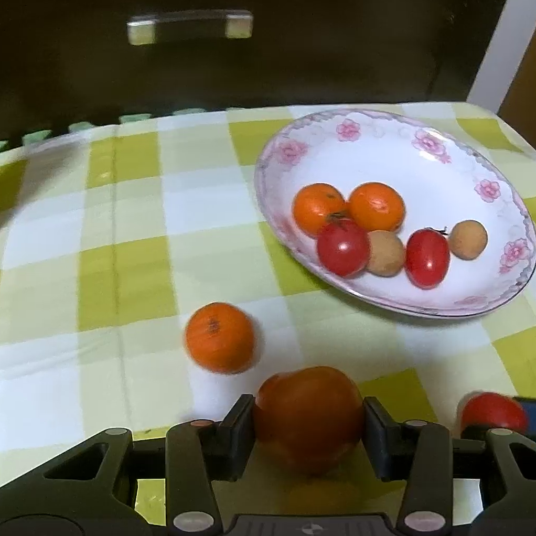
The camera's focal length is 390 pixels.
Does the loose mandarin near (220, 337) sit sideways between the large orange-red fruit near (308, 417) and the image's right edge?
no

To keep a tool well away from the large orange-red fruit near (308, 417), on which side of the loose mandarin near (220, 337) should it wait, right or left in the image?
left

If this photo were printed on thin paper, held up to a light and viewed from the back, on which side would the flowered white plate near (493, 174) be: right or left?
left

